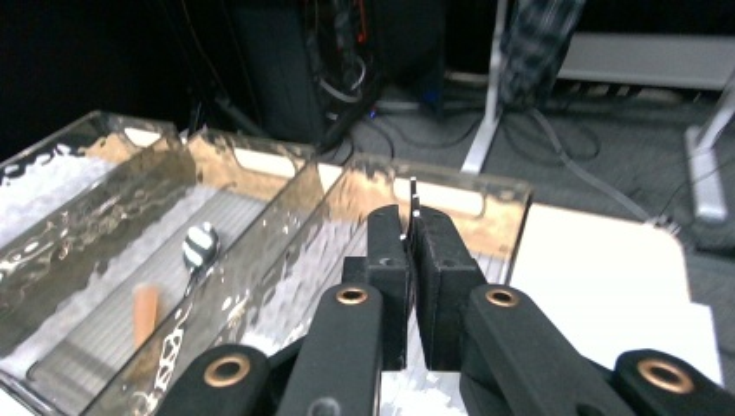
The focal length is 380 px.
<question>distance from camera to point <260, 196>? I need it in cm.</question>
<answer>42.9 cm</answer>
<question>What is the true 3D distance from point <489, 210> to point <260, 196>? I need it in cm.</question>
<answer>25.1 cm</answer>
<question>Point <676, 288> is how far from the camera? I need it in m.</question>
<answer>0.311 m</answer>
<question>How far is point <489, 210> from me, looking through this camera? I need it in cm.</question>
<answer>31.8 cm</answer>
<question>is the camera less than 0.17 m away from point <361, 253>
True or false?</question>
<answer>False</answer>
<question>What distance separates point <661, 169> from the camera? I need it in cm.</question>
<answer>132.1 cm</answer>
